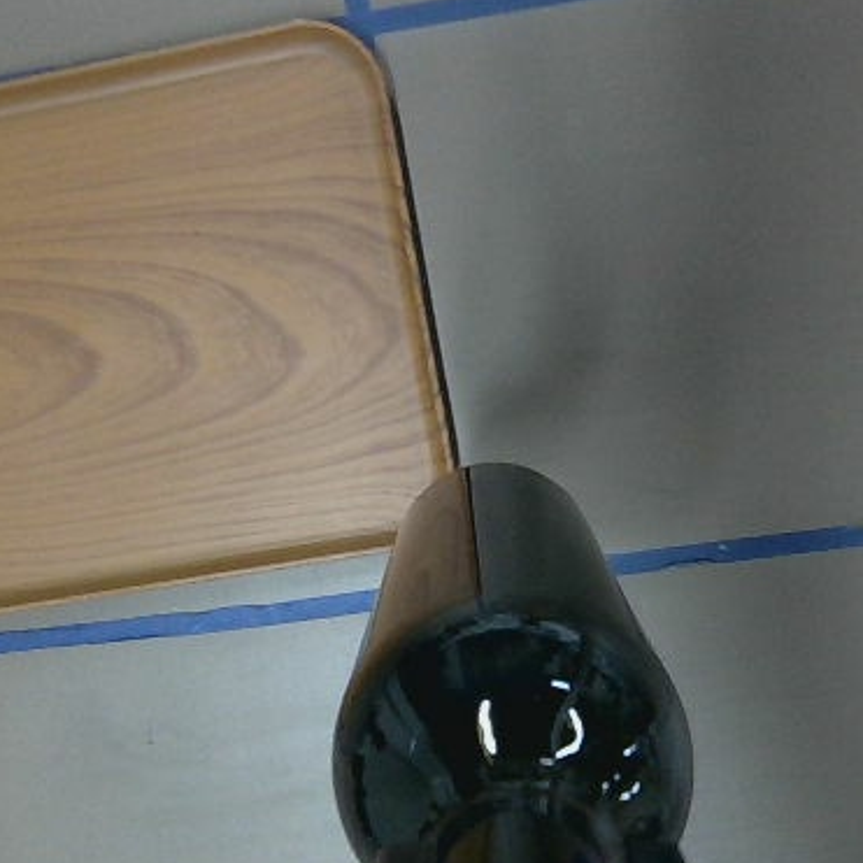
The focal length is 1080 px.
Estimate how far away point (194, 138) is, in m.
0.457
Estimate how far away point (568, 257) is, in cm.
45.7
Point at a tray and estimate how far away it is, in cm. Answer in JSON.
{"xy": [77, 333], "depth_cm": 47.3}
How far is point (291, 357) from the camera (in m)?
0.468
